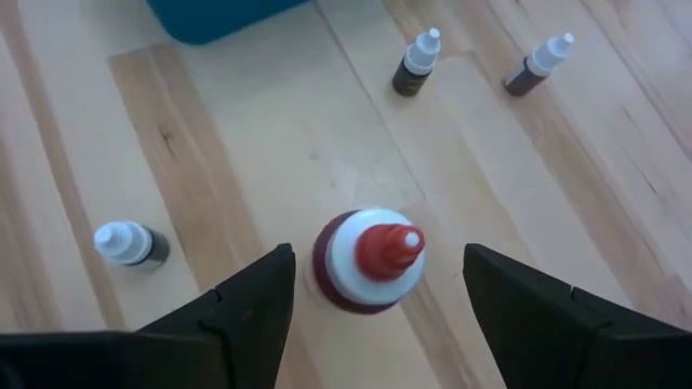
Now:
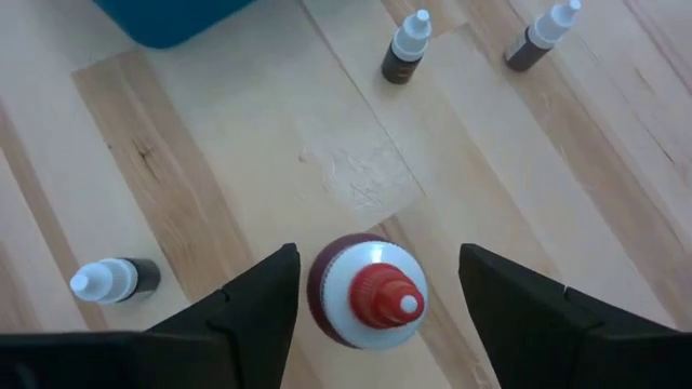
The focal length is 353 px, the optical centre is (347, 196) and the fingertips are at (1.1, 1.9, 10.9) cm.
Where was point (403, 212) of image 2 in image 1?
[405, 211]
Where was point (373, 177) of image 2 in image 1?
[378, 179]
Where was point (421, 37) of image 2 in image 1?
[431, 52]
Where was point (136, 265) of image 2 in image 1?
[152, 233]
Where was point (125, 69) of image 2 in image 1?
[158, 59]
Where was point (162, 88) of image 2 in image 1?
[190, 78]
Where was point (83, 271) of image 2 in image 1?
[108, 226]
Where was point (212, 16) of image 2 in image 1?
[243, 20]
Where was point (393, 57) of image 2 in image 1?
[403, 71]
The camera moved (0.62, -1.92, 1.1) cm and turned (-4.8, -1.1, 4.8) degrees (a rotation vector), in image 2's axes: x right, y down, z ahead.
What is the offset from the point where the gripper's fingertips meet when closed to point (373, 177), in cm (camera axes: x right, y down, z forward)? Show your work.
Match in image 1: (378, 179)
Lens distortion: small
Without the rotation = (378, 179) rotated by (4.8, 1.1, -4.8) degrees = (382, 146)
Shift in y = 146 − 177 = -31 px
Pixels from centre = 146 − 196 = -50 px
Depth = (focal length × move down − pixels from centre × move ahead) / shift = (353 × (-1.92) − (-50) × 1.1) / (-31) = (-677.76 − (-55)) / (-31) = -622.76 / (-31) = 20.1 cm
Right of the camera = (x − centre x) × depth / focal length = (373 − 347) × 20.1 / 353 = 1.5 cm
Down from the camera = (y − centre y) × depth / focal length = (177 − 196) × 20.1 / 353 = -1.1 cm
From the fingertips = (right, down, depth) − fingertips = (1.5, -1.1, 20.1) − (1.1, 1.9, 10.9) = (0.4, -3.0, 9.2) cm
Would the fingertips close on that exact spot? no
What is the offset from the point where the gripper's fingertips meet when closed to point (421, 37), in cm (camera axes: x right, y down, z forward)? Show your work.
Match in image 1: (431, 52)
Lens distortion: small
Without the rotation = (431, 52) rotated by (4.8, 1.1, -4.8) degrees = (428, 8)
Shift in y = 8 − 37 = -29 px
Pixels from centre = 8 − 196 = -188 px
Depth = (focal length × move down − pixels from centre × move ahead) / shift = (353 × (-1.92) − (-188) × 1.1) / (-29) = (-677.76 − (-206.8)) / (-29) = -470.96 / (-29) = 16.2 cm
Right of the camera = (x − centre x) × depth / focal length = (421 − 347) × 16.2 / 353 = 3.4 cm
Down from the camera = (y − centre y) × depth / focal length = (37 − 196) × 16.2 / 353 = -7.3 cm
From the fingertips = (right, down, depth) − fingertips = (3.4, -7.3, 16.2) − (1.1, 1.9, 10.9) = (2.3, -9.2, 5.3) cm
Would the fingertips close on that exact spot? no
